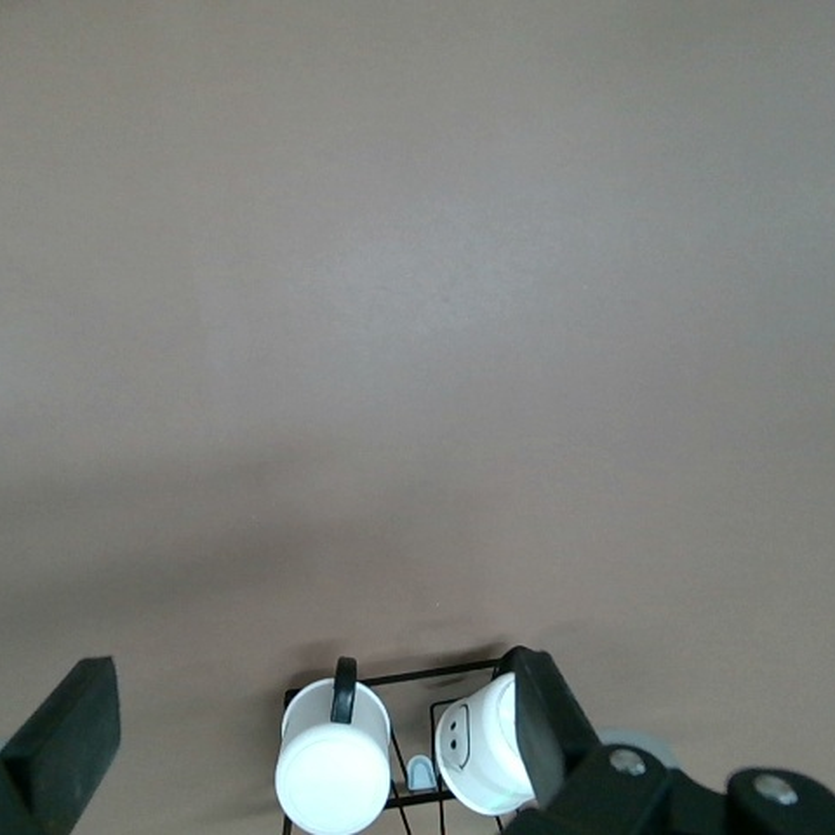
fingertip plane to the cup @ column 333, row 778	30 centimeters.
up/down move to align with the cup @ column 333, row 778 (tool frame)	24 centimeters down.
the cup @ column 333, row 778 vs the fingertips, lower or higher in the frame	Lower.
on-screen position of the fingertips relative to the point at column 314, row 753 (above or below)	Above.
